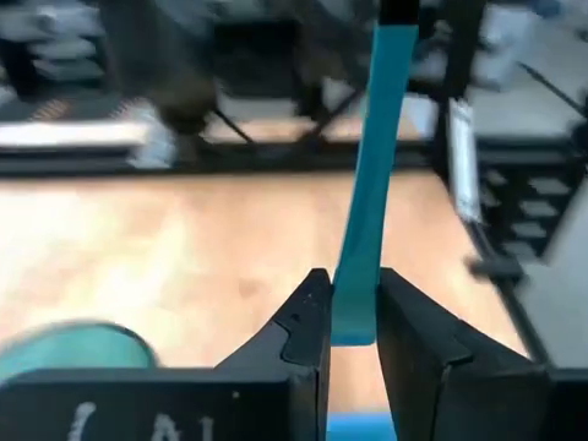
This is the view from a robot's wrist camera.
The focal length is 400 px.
Q: Roughly how far is the surface at x=308, y=143 from the surface at x=250, y=221 in the actual scene in inches? Answer in a sentence.
A: As the crow flies, the surface at x=308, y=143 to the surface at x=250, y=221 is 6.1 inches.
Q: Does the surface at x=156, y=208 sit beyond the 50 inches mark from the camera? (Y/N)
A: N
Q: Quick one: depth of the surface at x=213, y=177 in inches? Answer in a sentence.
A: The depth of the surface at x=213, y=177 is 23.1 inches.
